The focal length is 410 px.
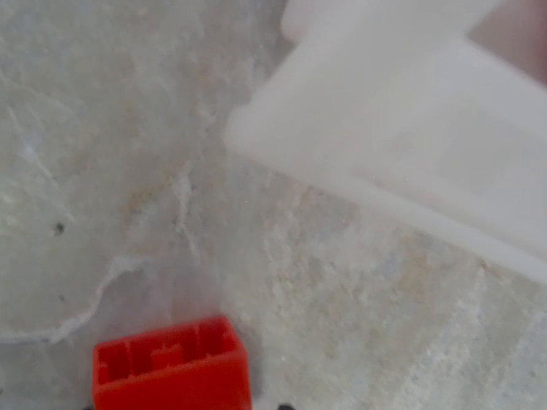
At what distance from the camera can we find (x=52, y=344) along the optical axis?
0.276 feet

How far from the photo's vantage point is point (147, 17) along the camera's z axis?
0.078 meters

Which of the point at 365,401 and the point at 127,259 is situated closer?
the point at 127,259

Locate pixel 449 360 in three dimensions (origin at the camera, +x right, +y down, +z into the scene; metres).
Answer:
(0.047, 0.041, 0.131)

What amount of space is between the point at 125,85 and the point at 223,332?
0.055 metres

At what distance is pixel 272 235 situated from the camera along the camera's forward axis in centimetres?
10.0

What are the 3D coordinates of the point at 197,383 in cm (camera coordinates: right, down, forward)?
(-1.6, 3.3, 8.2)

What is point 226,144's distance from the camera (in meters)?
0.090

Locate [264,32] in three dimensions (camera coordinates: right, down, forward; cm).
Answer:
(-0.3, -3.4, 8.8)

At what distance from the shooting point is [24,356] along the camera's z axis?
0.082 meters

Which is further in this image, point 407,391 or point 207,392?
point 407,391

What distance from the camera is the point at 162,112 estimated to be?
0.273 feet

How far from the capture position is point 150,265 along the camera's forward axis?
0.089 metres

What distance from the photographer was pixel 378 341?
0.120 m

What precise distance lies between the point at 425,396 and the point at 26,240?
0.115 meters

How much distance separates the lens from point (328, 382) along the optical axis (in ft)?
0.382

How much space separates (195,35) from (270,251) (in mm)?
49

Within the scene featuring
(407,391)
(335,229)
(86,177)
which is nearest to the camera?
(86,177)

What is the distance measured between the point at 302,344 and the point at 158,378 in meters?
0.043

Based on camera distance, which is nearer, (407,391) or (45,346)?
(45,346)

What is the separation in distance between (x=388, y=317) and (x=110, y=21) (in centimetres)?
9.7

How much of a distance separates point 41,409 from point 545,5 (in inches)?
5.74

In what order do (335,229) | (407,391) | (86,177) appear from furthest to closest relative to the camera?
1. (407,391)
2. (335,229)
3. (86,177)
